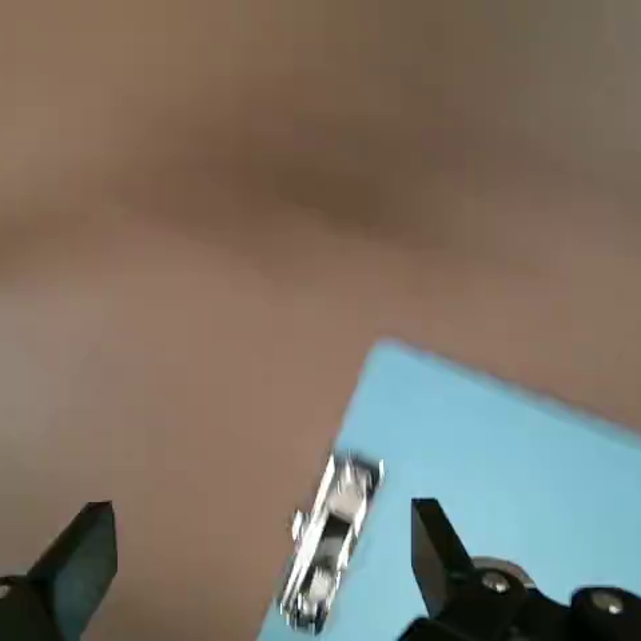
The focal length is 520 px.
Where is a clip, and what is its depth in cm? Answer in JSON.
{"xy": [326, 534], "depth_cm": 28.0}
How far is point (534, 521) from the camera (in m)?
0.26
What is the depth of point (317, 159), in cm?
28.7
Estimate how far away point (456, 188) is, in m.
0.27
